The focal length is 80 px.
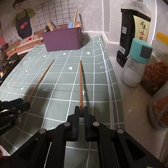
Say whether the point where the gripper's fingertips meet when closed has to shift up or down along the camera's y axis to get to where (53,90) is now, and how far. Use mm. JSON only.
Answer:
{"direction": "up", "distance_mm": 27}

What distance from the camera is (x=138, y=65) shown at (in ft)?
0.461

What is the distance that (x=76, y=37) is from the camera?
293 mm

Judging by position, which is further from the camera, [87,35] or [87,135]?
[87,35]

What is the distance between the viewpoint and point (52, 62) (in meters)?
0.282

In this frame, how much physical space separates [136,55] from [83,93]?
5.71 inches

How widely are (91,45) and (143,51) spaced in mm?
276

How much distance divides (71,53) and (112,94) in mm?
240

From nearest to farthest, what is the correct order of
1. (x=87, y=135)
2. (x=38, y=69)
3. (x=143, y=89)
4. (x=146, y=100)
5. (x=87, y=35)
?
(x=87, y=135) < (x=146, y=100) < (x=143, y=89) < (x=38, y=69) < (x=87, y=35)

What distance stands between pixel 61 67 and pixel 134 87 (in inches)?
9.20

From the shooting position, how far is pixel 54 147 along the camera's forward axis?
42mm

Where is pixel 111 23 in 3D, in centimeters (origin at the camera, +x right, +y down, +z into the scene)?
(9.7, -21.0, 20.6)

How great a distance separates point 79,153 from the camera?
0.308ft

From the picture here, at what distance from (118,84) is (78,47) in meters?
0.244

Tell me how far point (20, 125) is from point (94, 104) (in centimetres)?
18.6

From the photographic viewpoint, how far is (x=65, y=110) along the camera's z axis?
0.155 m

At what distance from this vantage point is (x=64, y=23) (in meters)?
0.362

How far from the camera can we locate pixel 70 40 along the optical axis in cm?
30.7

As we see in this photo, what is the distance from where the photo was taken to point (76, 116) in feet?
0.296

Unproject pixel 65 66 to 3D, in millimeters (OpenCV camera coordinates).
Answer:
(-61, -61, 259)

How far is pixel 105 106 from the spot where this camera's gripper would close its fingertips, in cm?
5.2

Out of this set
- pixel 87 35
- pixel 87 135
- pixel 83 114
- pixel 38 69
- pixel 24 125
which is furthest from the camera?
pixel 87 35

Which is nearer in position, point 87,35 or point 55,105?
point 55,105

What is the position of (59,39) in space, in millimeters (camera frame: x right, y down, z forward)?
(-107, -200, 306)

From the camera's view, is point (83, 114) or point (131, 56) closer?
point (83, 114)

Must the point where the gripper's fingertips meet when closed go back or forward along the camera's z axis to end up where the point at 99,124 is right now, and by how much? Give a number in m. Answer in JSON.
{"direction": "back", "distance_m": 0.054}

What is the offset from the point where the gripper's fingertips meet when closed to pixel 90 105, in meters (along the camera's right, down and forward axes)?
(0.017, 0.001, 0.031)
